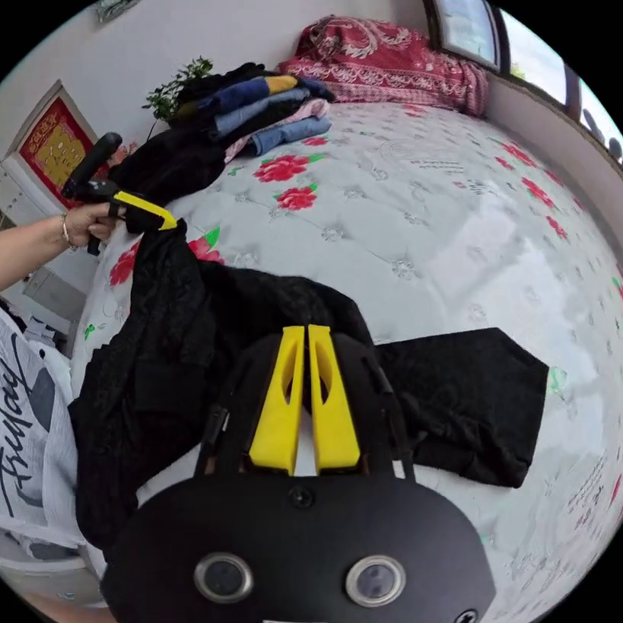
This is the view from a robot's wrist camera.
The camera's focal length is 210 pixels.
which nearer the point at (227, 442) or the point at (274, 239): the point at (227, 442)
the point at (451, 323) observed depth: 8.1 inches
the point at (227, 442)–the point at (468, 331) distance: 9.5 inches
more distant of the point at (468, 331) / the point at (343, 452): the point at (468, 331)
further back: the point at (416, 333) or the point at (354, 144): the point at (354, 144)
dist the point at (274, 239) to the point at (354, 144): 14.7 inches
